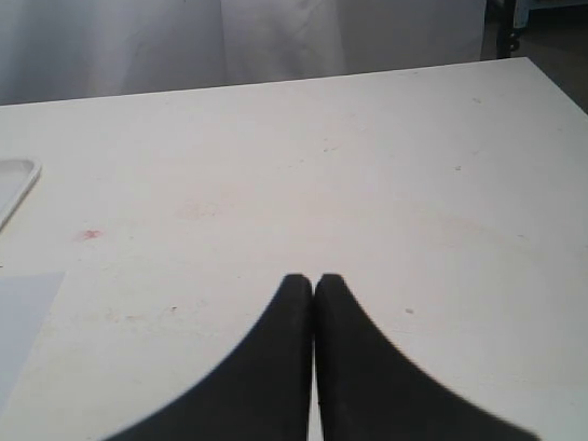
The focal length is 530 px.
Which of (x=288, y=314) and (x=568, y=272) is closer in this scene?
(x=288, y=314)

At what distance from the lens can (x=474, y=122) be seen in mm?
551

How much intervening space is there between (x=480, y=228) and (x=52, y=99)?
2.509 feet

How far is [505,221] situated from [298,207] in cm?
16.8

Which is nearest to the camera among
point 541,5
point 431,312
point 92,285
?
point 431,312

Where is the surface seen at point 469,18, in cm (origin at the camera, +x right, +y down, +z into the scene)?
(29.3, -33.6, 87.2)

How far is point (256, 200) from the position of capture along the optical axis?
0.473 metres

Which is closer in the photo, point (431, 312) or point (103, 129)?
point (431, 312)

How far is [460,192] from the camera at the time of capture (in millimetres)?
453

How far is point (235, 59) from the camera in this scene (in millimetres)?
843

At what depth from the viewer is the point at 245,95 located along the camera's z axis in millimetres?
662

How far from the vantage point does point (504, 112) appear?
1.845 feet

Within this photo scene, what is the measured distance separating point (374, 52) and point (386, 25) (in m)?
0.047

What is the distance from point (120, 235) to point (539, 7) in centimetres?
314.2

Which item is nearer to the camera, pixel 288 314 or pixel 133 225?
pixel 288 314

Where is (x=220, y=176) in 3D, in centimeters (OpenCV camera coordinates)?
(-7.0, -4.3, 51.0)

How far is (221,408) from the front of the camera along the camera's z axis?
7.2cm

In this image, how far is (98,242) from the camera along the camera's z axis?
0.444m

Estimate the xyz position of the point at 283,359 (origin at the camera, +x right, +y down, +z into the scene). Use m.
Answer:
(-0.002, 0.023, 0.088)

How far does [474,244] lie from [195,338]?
213mm

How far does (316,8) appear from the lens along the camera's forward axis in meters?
0.789

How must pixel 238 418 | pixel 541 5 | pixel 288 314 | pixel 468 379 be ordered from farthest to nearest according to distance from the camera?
pixel 541 5 > pixel 468 379 > pixel 288 314 > pixel 238 418

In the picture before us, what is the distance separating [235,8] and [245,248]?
1.658 ft
